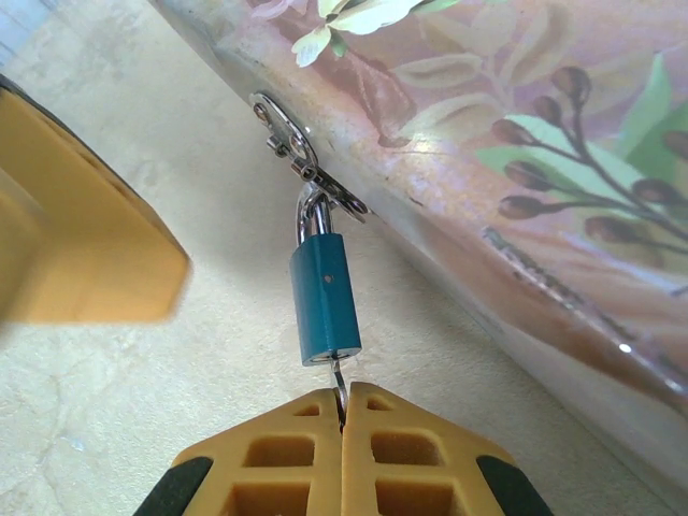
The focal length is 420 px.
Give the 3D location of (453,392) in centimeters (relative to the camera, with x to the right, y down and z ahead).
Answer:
(3.0, 3.8, 11.6)

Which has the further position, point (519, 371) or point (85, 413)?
point (85, 413)

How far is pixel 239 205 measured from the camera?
190 millimetres

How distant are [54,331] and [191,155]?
11.4 centimetres

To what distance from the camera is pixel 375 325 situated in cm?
13.5

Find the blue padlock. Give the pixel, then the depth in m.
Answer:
[325,299], 0.083 m

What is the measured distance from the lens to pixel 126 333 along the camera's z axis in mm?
187

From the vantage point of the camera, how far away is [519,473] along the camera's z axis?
2.36 inches

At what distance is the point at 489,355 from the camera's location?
116 millimetres

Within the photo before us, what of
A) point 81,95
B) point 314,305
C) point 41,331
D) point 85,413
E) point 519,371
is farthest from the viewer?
point 81,95

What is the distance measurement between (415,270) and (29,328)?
8.42 inches

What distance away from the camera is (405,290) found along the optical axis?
13.5 centimetres

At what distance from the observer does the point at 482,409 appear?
11.1 centimetres

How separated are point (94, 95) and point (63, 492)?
28.3cm

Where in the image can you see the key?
(340, 378)

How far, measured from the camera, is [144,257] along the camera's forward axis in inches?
3.47

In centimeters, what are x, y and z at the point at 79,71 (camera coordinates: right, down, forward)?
(-23.2, -16.1, 36.1)

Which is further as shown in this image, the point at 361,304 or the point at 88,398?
the point at 88,398

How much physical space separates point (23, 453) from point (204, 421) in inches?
4.00
